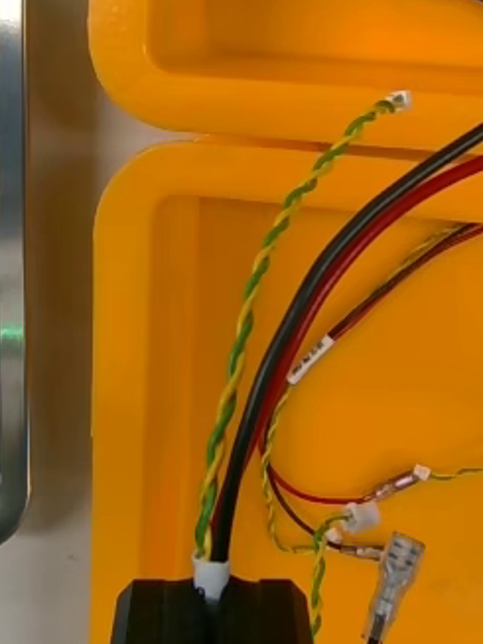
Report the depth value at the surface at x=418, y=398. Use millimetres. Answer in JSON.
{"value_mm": 294}
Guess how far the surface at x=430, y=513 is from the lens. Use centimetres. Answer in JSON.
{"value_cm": 31.0}
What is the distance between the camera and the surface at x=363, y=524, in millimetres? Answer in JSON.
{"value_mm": 312}
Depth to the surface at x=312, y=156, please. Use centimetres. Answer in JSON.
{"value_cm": 20.4}
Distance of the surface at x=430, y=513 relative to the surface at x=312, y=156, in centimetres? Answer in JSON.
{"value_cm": 16.6}
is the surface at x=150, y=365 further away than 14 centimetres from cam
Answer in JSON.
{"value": true}
